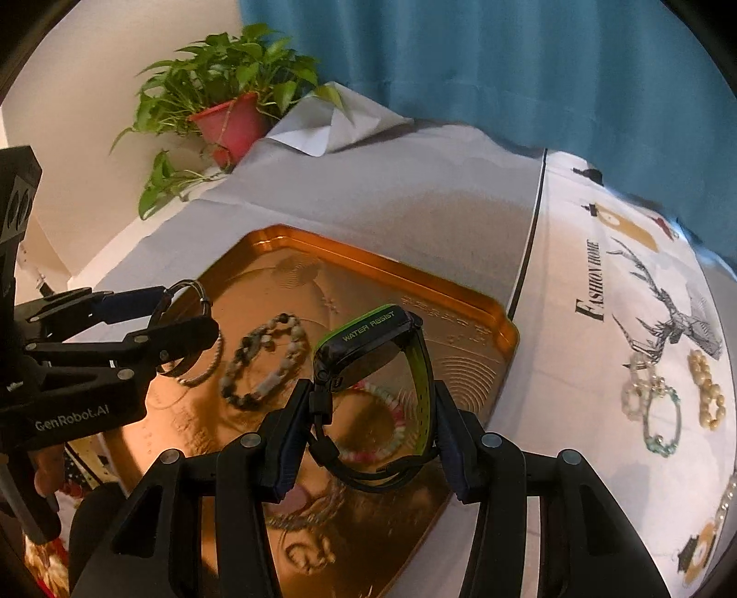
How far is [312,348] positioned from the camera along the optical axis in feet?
0.61

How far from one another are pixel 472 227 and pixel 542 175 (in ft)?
0.74

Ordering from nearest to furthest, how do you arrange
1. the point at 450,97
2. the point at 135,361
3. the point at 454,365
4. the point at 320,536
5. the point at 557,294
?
the point at 135,361 < the point at 320,536 < the point at 454,365 < the point at 557,294 < the point at 450,97

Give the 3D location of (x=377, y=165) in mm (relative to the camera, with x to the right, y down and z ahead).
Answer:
(12, -212, 374)

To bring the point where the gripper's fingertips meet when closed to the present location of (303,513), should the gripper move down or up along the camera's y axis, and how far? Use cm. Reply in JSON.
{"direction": "down", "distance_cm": 6.8}

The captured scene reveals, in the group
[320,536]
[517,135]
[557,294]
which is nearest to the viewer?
[320,536]

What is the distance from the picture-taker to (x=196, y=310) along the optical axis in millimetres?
218

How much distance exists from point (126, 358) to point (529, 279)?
0.27m

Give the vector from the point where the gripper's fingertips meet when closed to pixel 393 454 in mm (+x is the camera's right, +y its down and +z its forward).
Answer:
(11, 39, 7)

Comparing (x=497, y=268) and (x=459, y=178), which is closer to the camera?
(x=497, y=268)

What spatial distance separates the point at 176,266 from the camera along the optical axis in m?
0.27

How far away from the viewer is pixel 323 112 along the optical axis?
40.0 centimetres

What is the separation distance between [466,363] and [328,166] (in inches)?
14.18

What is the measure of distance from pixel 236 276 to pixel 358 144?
0.35 metres

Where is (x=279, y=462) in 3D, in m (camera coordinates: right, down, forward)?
(-0.024, 0.041, 0.066)

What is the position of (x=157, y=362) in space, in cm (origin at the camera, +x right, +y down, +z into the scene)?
(-9.5, 2.2, 9.9)

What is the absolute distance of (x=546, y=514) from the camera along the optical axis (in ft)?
0.16

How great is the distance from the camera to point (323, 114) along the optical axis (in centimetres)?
40.3

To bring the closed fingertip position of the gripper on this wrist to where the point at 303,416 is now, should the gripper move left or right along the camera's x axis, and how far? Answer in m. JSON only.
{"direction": "left", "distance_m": 0.024}

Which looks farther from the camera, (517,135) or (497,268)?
(517,135)

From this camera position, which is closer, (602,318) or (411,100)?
(602,318)

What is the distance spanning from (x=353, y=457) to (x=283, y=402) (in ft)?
0.18

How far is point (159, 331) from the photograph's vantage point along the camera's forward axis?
0.10 meters

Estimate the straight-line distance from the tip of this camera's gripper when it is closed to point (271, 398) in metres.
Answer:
0.07

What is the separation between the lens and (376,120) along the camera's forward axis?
41.3 cm

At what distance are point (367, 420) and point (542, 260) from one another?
0.20 metres

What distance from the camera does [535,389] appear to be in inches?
5.89
